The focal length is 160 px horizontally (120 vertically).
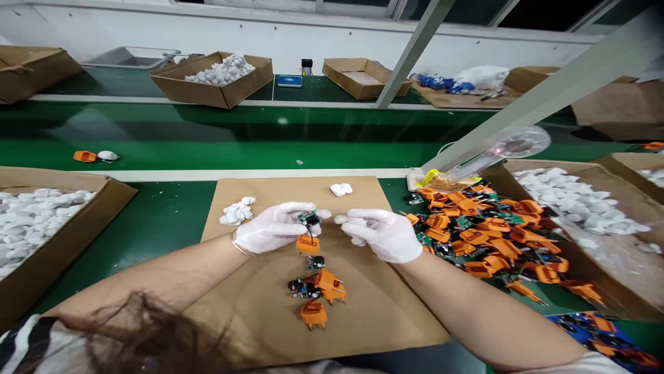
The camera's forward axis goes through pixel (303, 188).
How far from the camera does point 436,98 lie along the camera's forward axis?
0.734 metres

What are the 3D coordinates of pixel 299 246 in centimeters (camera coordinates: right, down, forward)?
(-0.5, 10.9, 23.5)

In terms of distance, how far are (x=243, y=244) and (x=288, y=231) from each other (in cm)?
7.4

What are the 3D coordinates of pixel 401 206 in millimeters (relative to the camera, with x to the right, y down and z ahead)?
(222, 56, 373)

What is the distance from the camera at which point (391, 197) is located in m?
0.387

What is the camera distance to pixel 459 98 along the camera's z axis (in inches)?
29.85

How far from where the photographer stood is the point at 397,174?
16.98 inches

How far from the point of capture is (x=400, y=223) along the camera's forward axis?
9.39 inches

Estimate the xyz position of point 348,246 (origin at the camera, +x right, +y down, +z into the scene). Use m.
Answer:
(0.083, 0.141, 0.303)

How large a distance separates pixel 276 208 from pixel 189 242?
0.636 feet

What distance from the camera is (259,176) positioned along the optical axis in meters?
0.404

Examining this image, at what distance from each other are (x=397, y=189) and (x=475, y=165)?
0.144 metres

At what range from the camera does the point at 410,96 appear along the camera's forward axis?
0.729 m

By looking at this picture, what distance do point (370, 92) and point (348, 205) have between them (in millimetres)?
621

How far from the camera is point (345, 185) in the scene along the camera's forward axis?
370 mm

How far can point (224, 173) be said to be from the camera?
0.393 m

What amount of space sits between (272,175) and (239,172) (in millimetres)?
80
